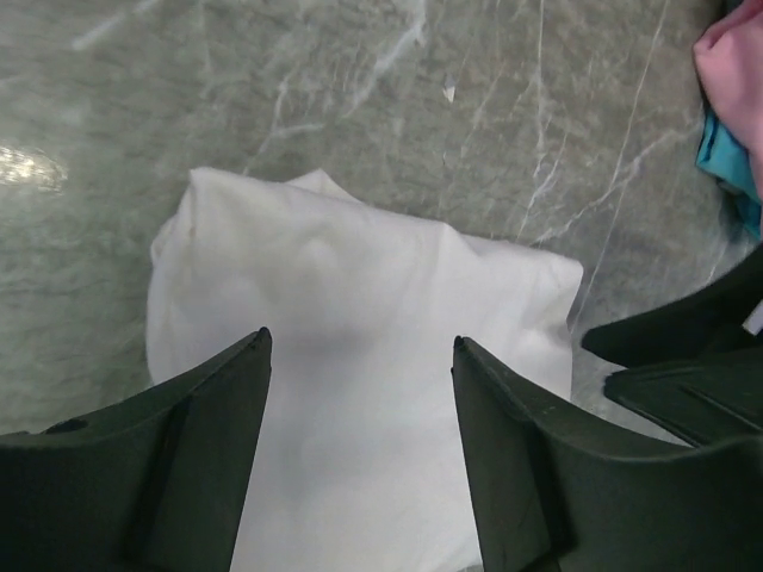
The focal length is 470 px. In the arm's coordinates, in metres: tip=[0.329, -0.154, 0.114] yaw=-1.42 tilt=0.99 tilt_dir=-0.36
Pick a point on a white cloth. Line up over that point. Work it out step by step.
White cloth: at (364, 292)
Going straight down, the gripper lands at: (265, 318)
Offset right in the picture: about 0.050 m
Offset up in the picture: about 0.011 m
Picture right, in the arm's axes = (cos(yaw), sin(yaw)) = (cos(-1.42), sin(-1.42)) = (0.150, -0.989)
Picture up, in the arm's axes = (-sin(yaw), cos(yaw)) = (0.989, 0.150)
Move = offset right * picture right + offset up * picture up = 0.050 * (0.150, -0.989) + 0.011 * (0.989, 0.150) = (0.018, -0.048) m
Target = tip + move = (0.329, -0.154) + (0.018, -0.048) = (0.347, -0.202) m
Length of the move = sqrt(0.018^2 + (-0.048)^2) = 0.051 m
Lined up before moving (within 0.02 m)? 0.051 >= 0.02, so no
